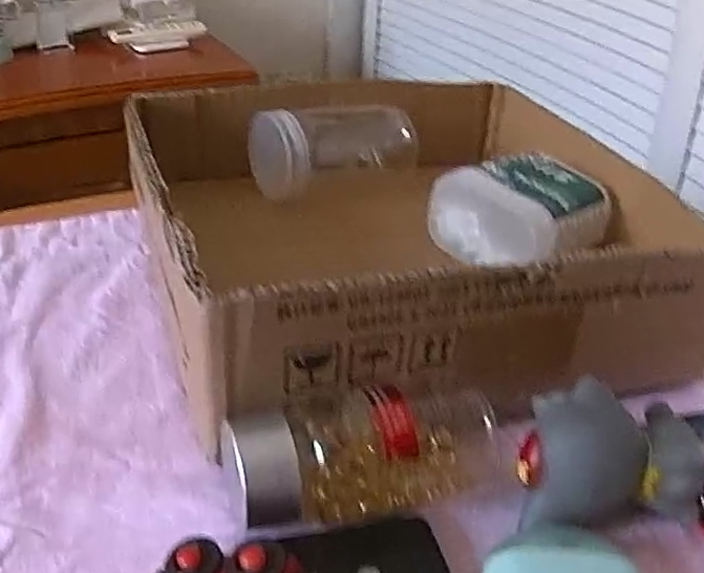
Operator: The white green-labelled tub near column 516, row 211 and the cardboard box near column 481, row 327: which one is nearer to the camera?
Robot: cardboard box
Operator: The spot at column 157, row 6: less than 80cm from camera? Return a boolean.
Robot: false
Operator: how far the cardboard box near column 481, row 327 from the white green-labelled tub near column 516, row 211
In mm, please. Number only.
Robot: 98
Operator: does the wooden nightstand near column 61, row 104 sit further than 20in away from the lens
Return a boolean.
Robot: true
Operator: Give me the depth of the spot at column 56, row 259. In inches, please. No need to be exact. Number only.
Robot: 16
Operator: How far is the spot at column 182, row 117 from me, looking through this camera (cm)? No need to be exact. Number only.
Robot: 46
